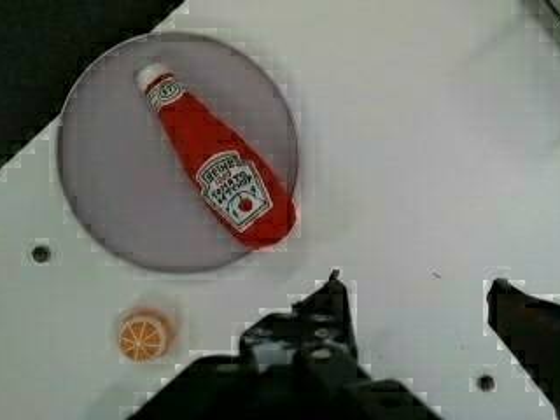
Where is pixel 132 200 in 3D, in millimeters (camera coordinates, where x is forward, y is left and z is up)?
(559, 149, 10)

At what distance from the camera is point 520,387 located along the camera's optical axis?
559mm

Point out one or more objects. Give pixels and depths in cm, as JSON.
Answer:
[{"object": "pale lilac plate", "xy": [111, 175], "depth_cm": 55.7}, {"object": "ketchup", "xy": [216, 158], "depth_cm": 51.3}, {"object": "white table", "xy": [427, 132], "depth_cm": 55.7}]

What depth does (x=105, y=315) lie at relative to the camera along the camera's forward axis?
571mm

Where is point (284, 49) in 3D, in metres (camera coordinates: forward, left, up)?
(0.566, -0.005, 0.168)

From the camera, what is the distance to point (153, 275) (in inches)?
22.32

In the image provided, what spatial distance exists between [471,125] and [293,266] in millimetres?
240

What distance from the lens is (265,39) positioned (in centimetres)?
56.6

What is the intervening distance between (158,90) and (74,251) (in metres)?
0.188

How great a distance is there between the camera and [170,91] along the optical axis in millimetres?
527

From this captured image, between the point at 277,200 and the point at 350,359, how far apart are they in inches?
15.98

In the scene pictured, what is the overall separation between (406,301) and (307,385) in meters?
0.486

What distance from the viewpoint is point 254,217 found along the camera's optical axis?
51.0 cm

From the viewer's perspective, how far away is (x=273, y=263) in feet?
1.865

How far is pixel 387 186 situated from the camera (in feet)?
1.844
